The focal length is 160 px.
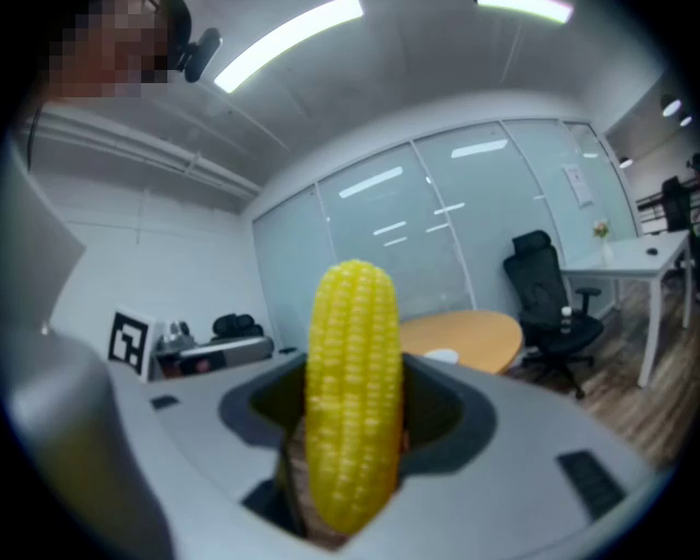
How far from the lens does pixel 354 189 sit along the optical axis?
4.956ft

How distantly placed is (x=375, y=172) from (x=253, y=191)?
176.4 centimetres

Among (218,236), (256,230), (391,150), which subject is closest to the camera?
(391,150)

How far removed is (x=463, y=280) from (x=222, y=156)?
3.499 meters

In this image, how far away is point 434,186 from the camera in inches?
49.17

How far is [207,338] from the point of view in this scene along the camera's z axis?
1.298m

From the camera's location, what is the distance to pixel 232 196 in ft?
6.619

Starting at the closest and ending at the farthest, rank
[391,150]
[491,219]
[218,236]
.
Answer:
[491,219]
[391,150]
[218,236]

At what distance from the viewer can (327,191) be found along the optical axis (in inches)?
63.63

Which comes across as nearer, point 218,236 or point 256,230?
point 218,236

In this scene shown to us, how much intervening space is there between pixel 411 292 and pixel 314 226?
3.861 ft

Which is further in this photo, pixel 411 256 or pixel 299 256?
pixel 299 256

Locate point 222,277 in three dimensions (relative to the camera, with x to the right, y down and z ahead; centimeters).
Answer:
(-153.0, 0.2, 163.8)

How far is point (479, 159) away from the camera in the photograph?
1.084 meters

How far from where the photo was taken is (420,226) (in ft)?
4.321

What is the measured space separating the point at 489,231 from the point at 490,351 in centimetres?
110.4

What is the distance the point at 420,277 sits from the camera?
1.335m

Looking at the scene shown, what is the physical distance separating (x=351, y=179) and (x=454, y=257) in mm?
1218

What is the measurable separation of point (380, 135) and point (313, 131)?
0.919 m

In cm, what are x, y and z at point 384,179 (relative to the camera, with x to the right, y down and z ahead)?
(29.7, -91.8, 140.7)

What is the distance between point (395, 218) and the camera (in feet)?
4.560

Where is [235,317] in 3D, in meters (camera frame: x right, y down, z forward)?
(-1.063, 0.369, 1.287)
